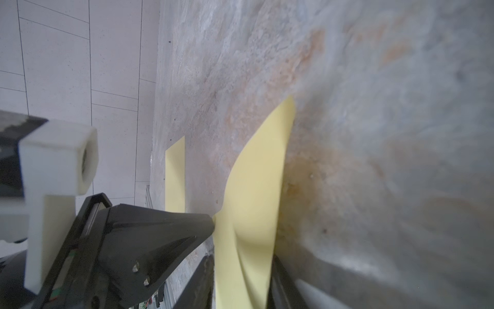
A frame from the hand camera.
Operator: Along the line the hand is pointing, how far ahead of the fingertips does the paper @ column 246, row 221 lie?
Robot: 2 centimetres
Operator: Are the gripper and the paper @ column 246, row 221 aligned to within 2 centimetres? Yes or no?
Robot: Yes
